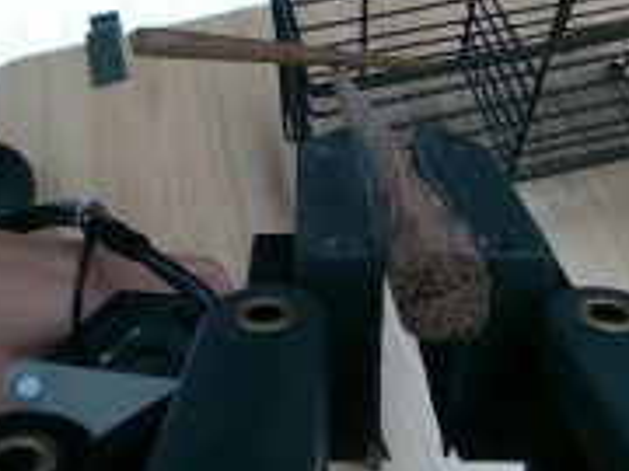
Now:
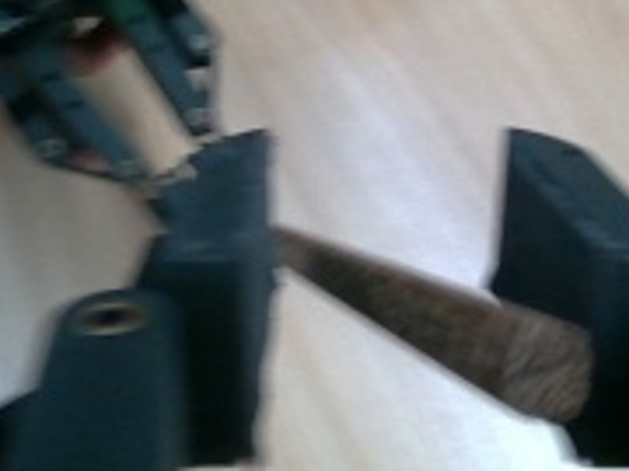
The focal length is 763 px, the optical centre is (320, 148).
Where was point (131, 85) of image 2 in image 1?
hidden
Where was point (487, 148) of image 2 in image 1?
out of view
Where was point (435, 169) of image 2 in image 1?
out of view
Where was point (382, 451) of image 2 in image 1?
out of view
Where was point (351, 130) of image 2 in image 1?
out of view
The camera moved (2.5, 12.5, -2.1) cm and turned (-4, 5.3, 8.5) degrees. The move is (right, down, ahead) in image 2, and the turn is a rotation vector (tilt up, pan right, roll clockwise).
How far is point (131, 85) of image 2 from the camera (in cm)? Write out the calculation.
In image 1: hidden, so can't triangulate
Depth by eye ≈ 37.0 cm
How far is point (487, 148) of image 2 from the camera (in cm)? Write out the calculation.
In image 1: out of view, so can't triangulate
Depth by eye ≈ 34.2 cm
